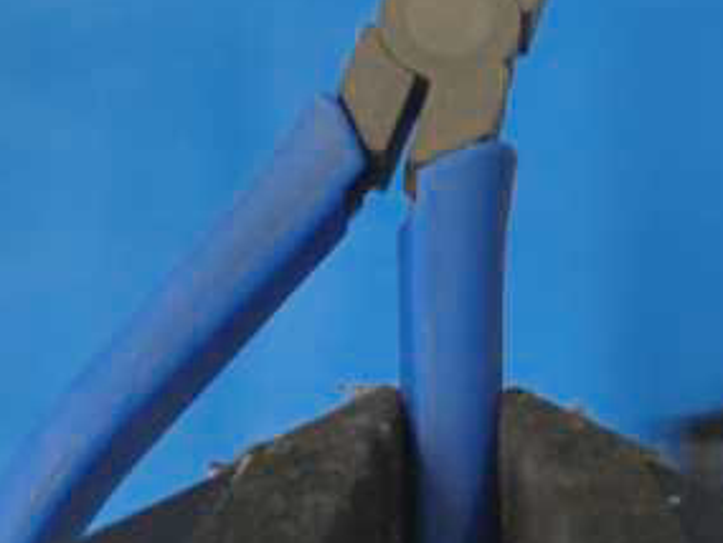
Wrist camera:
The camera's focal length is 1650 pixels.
**What depth does the camera see the nipper at <440, 176> at? Tell me briefly.**
14.0 cm, roughly.

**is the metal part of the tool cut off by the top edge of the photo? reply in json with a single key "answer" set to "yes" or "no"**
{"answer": "yes"}

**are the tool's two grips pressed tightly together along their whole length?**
no, the grips are spread apart in a v shape.

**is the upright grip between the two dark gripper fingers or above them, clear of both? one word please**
between

**Less than 14 cm between the lens and the surface at <176, 44>? (Y/N)**
N.

